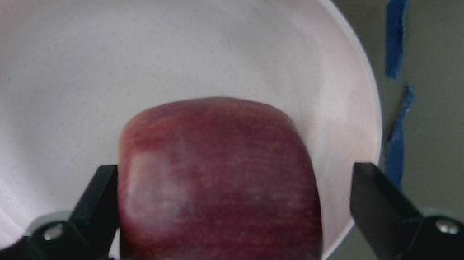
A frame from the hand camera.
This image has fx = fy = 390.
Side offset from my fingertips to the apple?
Left 0.7 cm
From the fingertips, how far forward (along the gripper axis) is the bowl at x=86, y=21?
0.7 cm
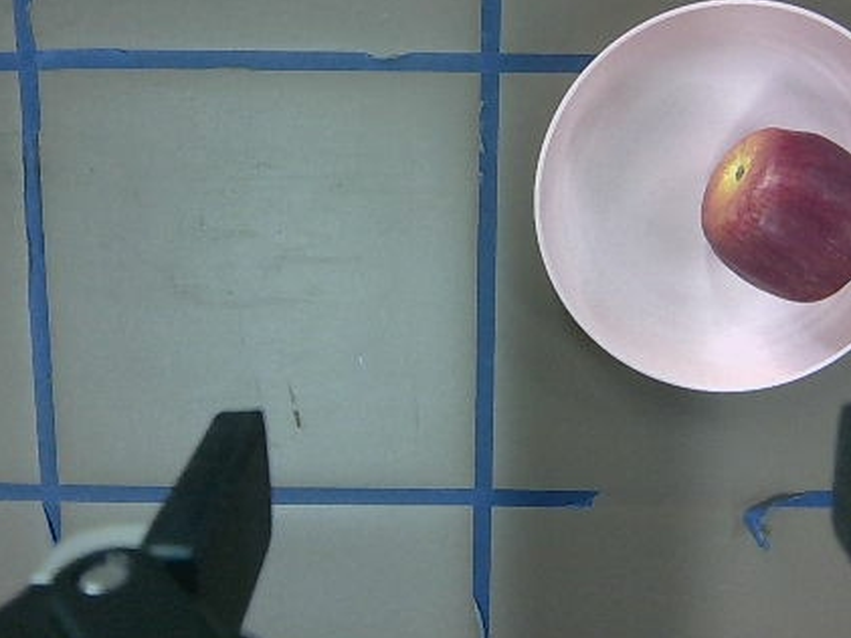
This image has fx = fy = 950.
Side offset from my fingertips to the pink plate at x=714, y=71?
Right 10.0 cm
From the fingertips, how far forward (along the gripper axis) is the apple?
26.2 cm
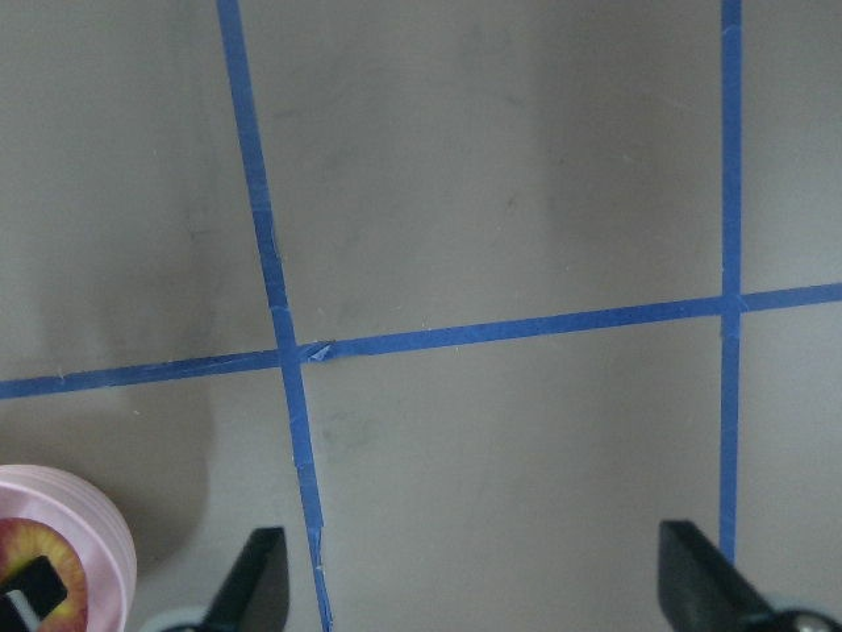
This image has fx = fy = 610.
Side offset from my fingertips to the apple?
Left 19.6 cm
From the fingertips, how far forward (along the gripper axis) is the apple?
11.0 cm
